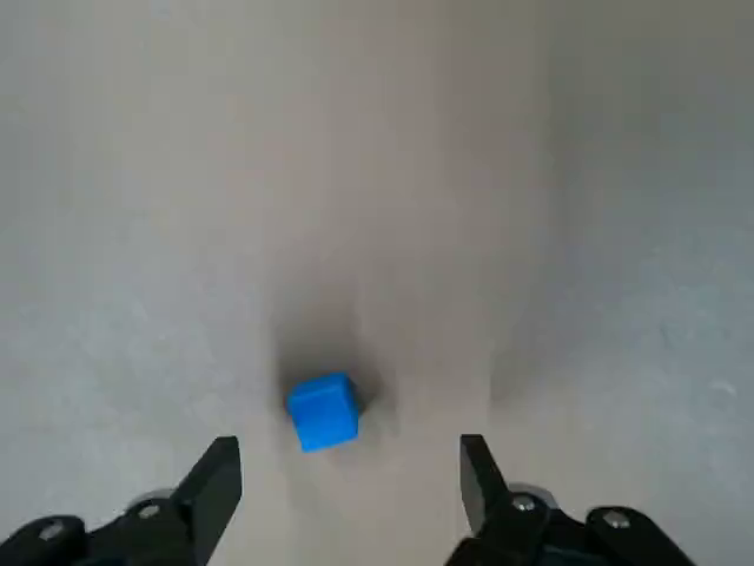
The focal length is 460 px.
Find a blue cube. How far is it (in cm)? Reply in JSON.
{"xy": [323, 409], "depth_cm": 16.1}
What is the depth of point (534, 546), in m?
0.086
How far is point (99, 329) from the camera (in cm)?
16.7
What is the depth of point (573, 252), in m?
0.170
